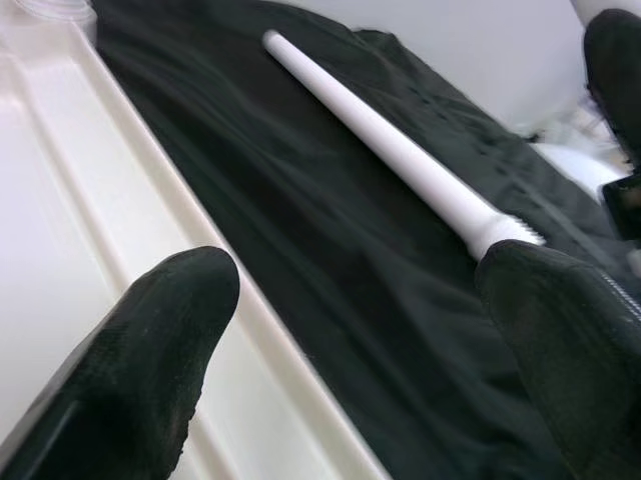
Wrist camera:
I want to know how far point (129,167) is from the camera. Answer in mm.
254
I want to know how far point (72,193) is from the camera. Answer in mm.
229
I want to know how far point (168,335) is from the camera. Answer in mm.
67
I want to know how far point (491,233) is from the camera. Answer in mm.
370
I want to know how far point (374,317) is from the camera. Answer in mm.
283
